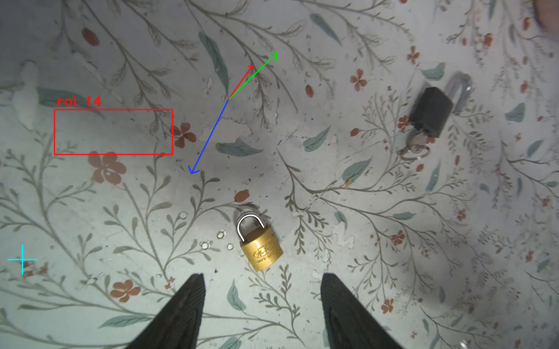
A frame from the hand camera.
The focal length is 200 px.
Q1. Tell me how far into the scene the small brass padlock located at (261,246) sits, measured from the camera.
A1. around 0.139 meters

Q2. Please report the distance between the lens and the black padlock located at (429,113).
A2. around 0.160 meters

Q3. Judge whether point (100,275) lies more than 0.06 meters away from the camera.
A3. yes

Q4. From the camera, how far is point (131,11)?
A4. around 0.104 meters

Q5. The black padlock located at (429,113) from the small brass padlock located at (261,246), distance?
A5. around 0.169 meters

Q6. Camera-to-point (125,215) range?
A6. around 0.121 meters

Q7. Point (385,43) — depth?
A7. around 0.149 meters

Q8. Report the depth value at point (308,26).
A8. around 0.131 meters

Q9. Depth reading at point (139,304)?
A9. around 0.134 meters

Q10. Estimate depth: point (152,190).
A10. around 0.123 meters

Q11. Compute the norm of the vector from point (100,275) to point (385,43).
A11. around 0.251 meters

